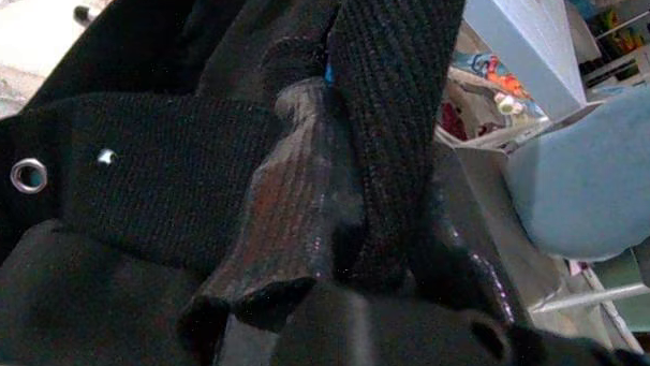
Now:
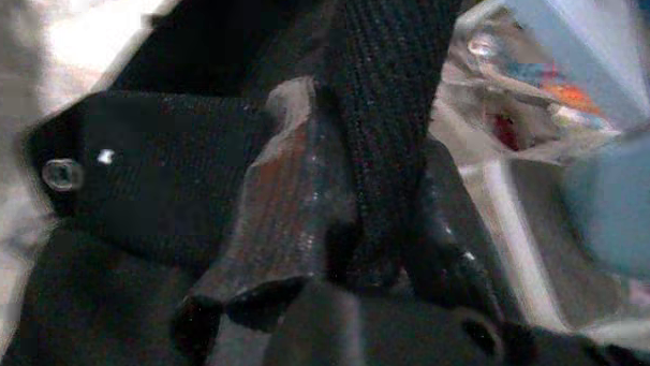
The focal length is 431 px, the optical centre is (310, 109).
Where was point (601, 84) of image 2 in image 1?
[541, 77]
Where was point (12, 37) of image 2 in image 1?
out of view
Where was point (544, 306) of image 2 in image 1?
hidden
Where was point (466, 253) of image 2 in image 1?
on the gripper
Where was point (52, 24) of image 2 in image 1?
out of view
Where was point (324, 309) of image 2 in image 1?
on the gripper
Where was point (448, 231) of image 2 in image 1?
on the gripper
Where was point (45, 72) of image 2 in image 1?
out of view
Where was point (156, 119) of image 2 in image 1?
on the gripper
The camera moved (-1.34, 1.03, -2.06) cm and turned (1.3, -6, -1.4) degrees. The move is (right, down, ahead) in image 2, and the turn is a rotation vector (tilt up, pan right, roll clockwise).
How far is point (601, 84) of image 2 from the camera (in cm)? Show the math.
Match in image 1: (541, 77)
Lens distortion: small
With the camera's turn undone = (541, 77) rotated by (-1.3, 6, 1.4) degrees = (603, 92)
Shift in y = 92 − 84 = 8 px, too small to triangulate
Depth ≈ 52.0 cm
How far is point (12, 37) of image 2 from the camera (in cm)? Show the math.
Match in image 1: out of view, so can't triangulate
Depth ≈ 82.3 cm
